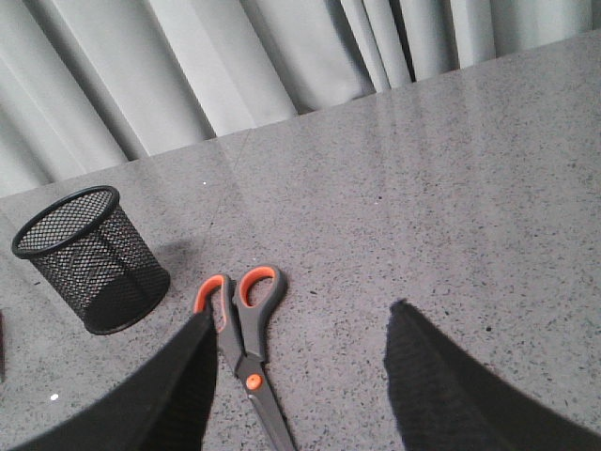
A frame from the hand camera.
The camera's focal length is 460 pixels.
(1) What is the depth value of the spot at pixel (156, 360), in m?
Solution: 0.088 m
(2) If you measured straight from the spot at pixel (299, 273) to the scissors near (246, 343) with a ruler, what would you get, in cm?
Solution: 7.7 cm
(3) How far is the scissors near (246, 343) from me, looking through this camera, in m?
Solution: 0.317 m
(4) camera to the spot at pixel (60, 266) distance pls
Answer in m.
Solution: 0.355 m
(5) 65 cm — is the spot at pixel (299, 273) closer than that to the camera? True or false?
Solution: True
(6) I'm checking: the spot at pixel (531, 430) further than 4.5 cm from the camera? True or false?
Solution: True
